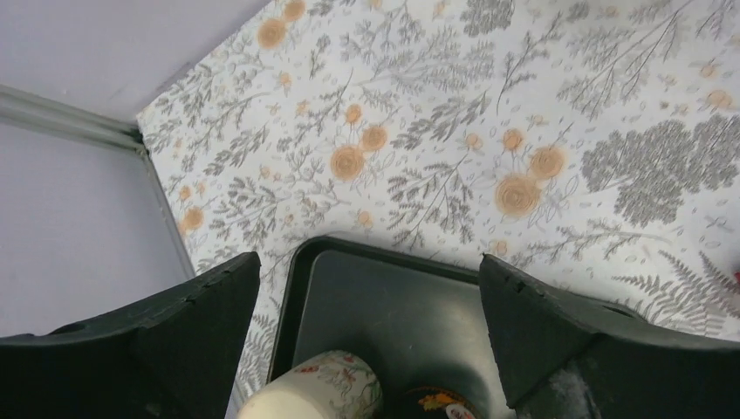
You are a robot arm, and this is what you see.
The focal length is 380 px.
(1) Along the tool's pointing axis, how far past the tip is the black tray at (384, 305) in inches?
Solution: 4
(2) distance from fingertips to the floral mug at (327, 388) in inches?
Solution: 8
